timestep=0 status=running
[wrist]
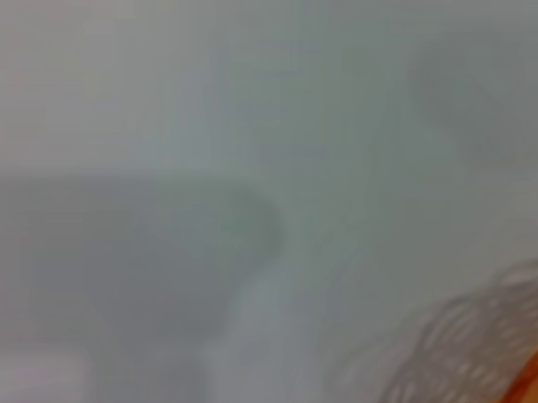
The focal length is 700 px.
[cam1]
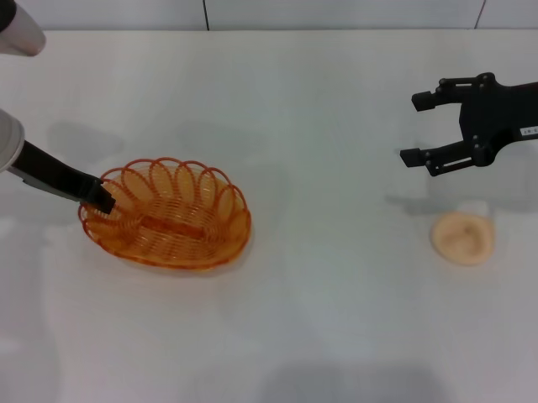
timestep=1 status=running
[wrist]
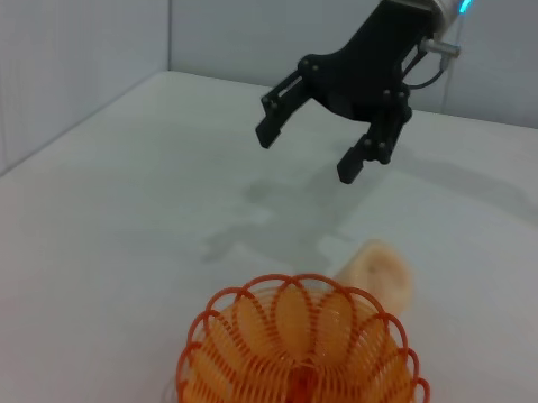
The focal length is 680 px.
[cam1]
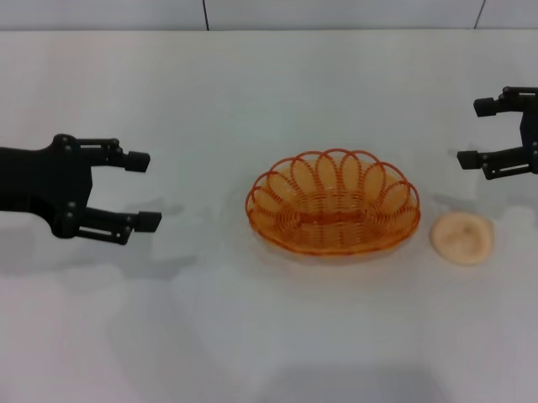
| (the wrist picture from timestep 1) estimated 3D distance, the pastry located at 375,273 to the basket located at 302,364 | 103 millimetres |
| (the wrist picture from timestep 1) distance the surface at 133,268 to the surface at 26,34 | 256 millimetres |
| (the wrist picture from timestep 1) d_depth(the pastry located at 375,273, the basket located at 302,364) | 72 millimetres |
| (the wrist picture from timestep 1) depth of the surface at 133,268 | 527 millimetres |
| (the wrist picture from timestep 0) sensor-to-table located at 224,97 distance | 230 millimetres |
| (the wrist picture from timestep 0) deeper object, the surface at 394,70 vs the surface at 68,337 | the surface at 394,70 |
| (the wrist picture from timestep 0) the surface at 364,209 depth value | 227 millimetres |
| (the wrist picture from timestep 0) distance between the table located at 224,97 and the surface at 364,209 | 59 millimetres |
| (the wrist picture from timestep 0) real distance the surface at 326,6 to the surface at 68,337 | 140 millimetres |
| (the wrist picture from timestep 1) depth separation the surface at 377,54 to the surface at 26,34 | 144 millimetres |
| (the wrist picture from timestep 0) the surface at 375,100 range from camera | 240 millimetres |
